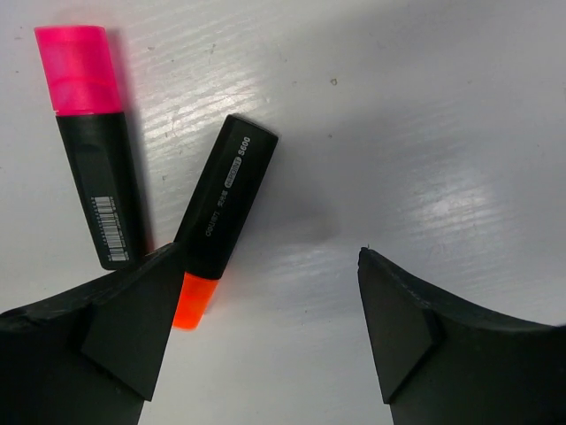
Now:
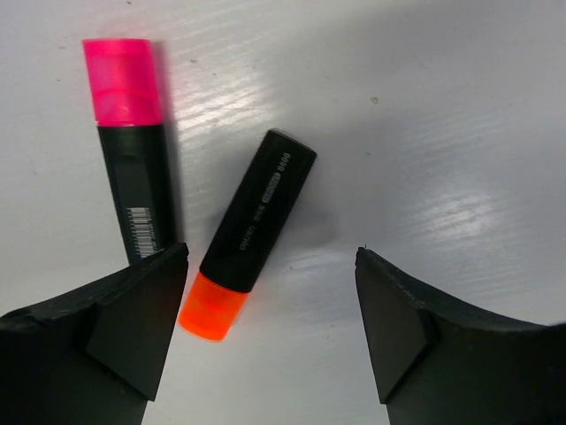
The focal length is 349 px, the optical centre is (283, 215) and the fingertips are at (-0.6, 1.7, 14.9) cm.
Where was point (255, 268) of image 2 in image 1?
[224, 254]
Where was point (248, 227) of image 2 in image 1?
[213, 212]
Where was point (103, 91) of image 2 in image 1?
[60, 80]
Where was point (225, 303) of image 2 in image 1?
[196, 291]
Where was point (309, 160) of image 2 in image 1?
[271, 144]
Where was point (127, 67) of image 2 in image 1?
[82, 55]
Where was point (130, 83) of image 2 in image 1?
[86, 71]
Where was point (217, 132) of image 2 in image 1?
[178, 119]
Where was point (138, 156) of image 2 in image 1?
[99, 144]
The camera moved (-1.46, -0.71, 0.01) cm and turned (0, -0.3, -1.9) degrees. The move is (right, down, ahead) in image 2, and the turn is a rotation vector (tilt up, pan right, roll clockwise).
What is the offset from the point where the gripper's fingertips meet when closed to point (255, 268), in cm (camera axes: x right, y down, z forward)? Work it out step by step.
Same point in image 1: (224, 254)
Lens distortion: small
Corrected for the turn = (224, 254) rotated by (0, 0.3, 1.9) degrees = (225, 252)
Parallax in x = 225 − 255 = -30 px
Pixels from centre = 225 − 283 = -58 px
Depth = (focal length × move right − pixels from centre × move ahead) / parallax = (349 × (-1.46) − (-58) × 0.01) / (-30) = (-509.54 − (-0.58)) / (-30) = -508.96 / (-30) = 17.0 cm
Right of the camera = (x − centre x) × depth / focal length = (255 − 283) × 17.0 / 349 = -1.4 cm
Down from the camera = (y − centre y) × depth / focal length = (268 − 215) × 17.0 / 349 = 2.6 cm
From the fingertips = (right, down, depth) − fingertips = (-1.4, 2.6, 17.0) − (-0.6, 1.7, 14.9) = (-0.8, 0.9, 2.1) cm
Between the fingers? no
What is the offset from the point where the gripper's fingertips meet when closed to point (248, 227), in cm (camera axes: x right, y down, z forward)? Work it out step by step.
Same point in image 1: (213, 212)
Lens distortion: small
Corrected for the turn = (213, 212) rotated by (0, 0.3, 1.9) degrees = (215, 210)
Parallax in x = 215 − 248 = -33 px
Pixels from centre = 215 − 283 = -68 px
Depth = (focal length × move right − pixels from centre × move ahead) / parallax = (349 × (-1.46) − (-68) × 0.01) / (-33) = (-509.54 − (-0.68)) / (-33) = -508.86 / (-33) = 15.4 cm
Right of the camera = (x − centre x) × depth / focal length = (248 − 283) × 15.4 / 349 = -1.5 cm
Down from the camera = (y − centre y) × depth / focal length = (227 − 215) × 15.4 / 349 = 0.5 cm
From the fingertips = (right, down, depth) − fingertips = (-1.5, 0.5, 15.4) − (-0.6, 1.7, 14.9) = (-0.9, -1.2, 0.5) cm
Between the fingers? maybe
